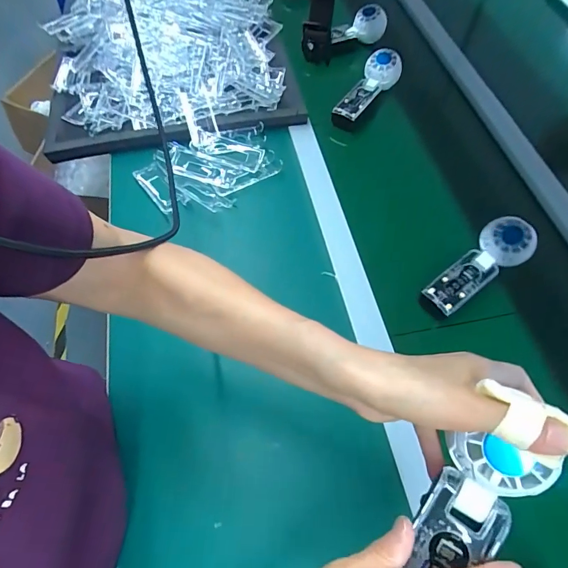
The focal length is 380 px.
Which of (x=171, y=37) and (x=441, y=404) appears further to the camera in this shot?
(x=171, y=37)

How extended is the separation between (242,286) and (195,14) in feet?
2.26

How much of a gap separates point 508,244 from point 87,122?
2.211 feet

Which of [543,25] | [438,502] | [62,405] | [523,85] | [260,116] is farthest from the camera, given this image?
[523,85]

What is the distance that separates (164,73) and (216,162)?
0.741ft

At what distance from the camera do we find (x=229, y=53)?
66.6 centimetres

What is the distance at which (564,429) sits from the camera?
0.20 meters

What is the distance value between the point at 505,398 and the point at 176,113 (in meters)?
0.63

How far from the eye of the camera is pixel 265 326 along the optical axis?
25.8 centimetres

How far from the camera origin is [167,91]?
2.216 ft

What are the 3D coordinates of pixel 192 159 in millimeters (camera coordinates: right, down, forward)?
(-143, -195, 597)

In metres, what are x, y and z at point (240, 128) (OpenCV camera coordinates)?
(-0.071, -0.256, 0.627)

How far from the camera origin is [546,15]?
110.9 centimetres

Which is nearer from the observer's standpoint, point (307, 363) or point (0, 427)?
point (0, 427)

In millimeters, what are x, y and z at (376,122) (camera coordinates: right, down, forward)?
(162, -283, 671)

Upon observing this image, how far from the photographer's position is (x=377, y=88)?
25.83 inches

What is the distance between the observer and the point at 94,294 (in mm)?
259

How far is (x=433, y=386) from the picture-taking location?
21.9cm

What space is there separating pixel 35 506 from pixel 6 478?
0.04 metres

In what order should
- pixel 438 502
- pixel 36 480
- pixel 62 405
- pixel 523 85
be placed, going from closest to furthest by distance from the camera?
pixel 36 480 → pixel 62 405 → pixel 438 502 → pixel 523 85

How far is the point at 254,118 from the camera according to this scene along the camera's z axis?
0.63 m

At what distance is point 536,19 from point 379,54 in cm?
85.0
